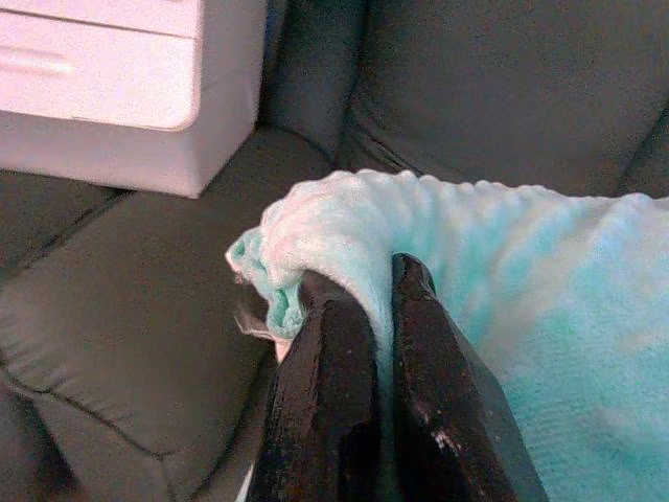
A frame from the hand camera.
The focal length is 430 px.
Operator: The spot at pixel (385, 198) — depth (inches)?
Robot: About 4.9 inches.
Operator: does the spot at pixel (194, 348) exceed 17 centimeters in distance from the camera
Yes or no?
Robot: Yes.
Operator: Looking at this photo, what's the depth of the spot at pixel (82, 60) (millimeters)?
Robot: About 350 millimeters.
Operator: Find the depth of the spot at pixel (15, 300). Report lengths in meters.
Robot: About 0.368 meters.
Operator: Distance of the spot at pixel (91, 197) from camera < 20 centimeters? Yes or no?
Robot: No.
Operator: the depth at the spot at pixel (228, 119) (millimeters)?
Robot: About 534 millimeters.
